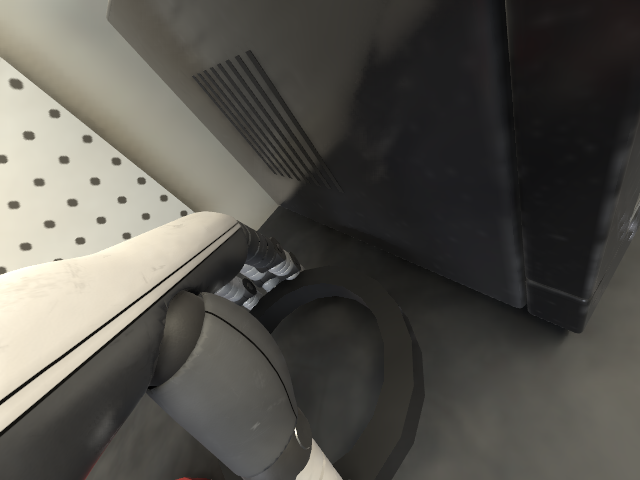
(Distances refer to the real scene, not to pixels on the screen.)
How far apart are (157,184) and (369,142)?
1.267 ft

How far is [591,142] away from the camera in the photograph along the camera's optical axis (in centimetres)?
8.2

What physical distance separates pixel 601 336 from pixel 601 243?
0.375 feet

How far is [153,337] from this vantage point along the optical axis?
8.0cm

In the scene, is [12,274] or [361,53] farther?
[361,53]

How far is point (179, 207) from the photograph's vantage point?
45.5 cm

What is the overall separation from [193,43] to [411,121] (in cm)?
16.7

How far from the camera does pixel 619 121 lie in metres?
0.074

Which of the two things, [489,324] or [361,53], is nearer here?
[361,53]

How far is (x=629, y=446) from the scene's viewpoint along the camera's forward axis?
0.486 feet

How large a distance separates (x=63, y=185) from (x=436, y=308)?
46.3cm

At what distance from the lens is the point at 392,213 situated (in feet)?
0.669

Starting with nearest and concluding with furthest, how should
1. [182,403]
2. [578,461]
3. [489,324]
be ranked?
[182,403] → [578,461] → [489,324]

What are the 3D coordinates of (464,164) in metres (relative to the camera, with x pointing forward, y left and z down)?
(0.121, -0.062, -0.032)

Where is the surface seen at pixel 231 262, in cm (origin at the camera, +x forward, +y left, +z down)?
(14.0, 4.4, 1.1)

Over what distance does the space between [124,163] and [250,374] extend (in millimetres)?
416

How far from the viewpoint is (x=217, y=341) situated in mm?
93

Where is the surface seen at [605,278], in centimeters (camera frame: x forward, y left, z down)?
(15.3, -15.4, 2.1)

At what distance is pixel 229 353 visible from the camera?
3.71 inches

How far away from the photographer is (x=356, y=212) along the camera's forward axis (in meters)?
0.249

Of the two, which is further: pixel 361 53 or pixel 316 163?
pixel 316 163

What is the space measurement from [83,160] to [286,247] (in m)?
0.285

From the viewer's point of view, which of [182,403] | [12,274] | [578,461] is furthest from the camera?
[578,461]
